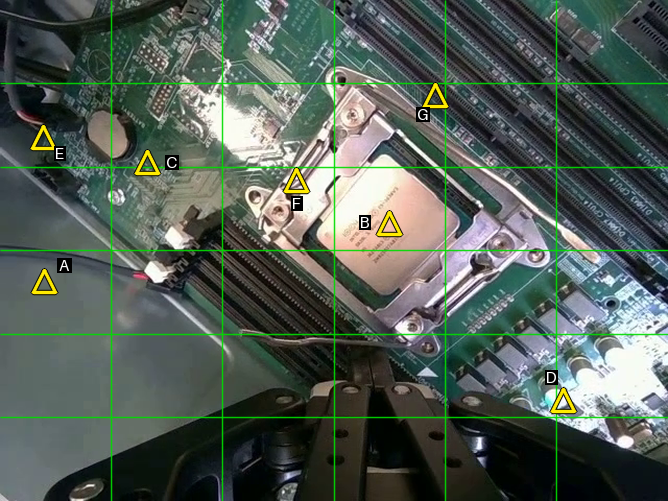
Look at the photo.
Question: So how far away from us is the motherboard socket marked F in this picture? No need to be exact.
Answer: Looks like 16 cm.

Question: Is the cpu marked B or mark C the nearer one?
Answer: The cpu marked B is closer to the camera.

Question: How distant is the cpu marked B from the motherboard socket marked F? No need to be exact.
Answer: Around 4 cm, point to point.

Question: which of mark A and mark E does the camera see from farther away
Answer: I think mark E.

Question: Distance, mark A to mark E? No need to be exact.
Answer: About 8 cm, straight-line.

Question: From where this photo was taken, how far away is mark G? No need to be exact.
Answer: Approximately 14 cm.

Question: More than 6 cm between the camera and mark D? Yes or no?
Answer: yes

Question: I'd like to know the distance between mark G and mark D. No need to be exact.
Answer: Somewhere around 12 cm.

